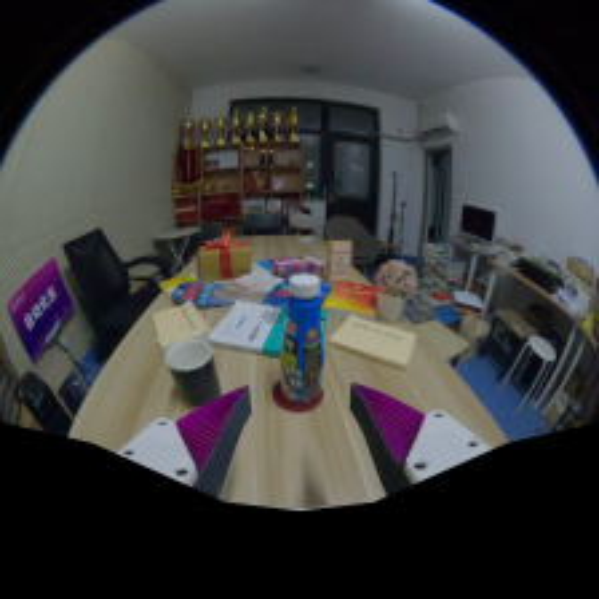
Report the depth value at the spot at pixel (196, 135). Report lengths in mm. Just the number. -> 2516
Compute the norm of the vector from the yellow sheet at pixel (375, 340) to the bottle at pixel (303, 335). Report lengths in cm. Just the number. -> 26.9
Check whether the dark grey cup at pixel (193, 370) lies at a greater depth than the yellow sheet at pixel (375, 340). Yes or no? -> No.
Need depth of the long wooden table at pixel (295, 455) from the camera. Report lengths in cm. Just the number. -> 28.0
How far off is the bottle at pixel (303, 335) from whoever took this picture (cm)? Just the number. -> 30.6
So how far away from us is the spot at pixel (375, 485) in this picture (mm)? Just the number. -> 224
